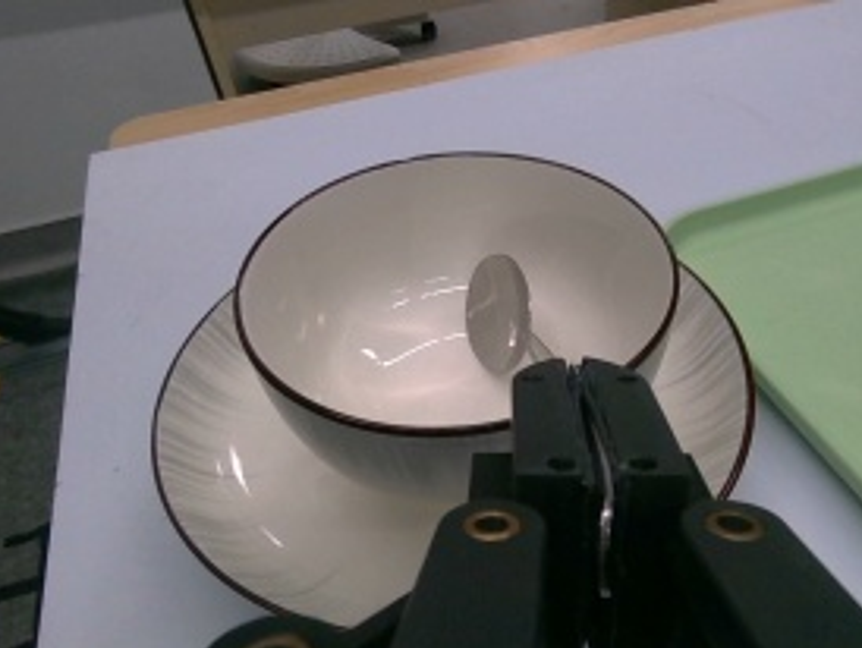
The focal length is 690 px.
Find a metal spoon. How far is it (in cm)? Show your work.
Pixel: (498, 312)
Opposite edges: (500, 256), (500, 375)
Span in pixels = 375 - 256 = 119 px
Actual span ≈ 3.7 cm
Distance = focal length · actual span / span in pixels = 690 · 3.7 / 119 = 21.5 cm
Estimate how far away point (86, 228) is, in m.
0.341
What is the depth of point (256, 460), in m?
0.209
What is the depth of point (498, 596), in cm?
6.2
